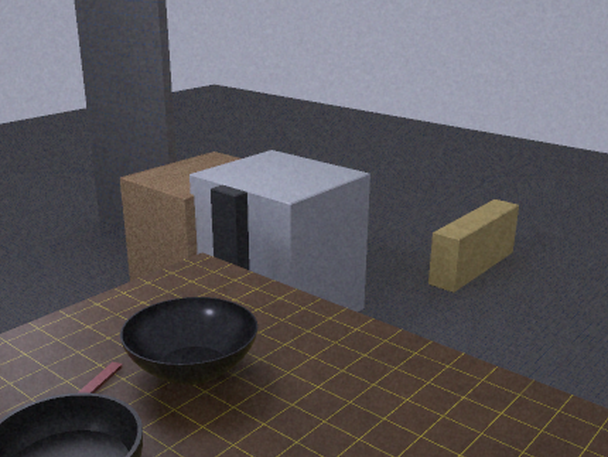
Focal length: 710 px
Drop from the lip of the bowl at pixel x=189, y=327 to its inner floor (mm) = 40 millimetres
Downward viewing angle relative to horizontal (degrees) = 22°
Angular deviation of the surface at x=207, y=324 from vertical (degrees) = 41°
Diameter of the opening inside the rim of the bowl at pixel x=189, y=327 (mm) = 123 millimetres
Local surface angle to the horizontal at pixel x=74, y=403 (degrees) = 85°
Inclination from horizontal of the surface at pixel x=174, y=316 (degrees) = 58°
